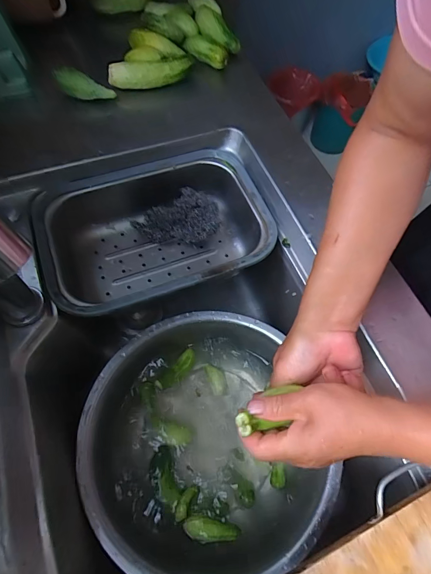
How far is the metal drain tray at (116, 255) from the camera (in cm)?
53.3
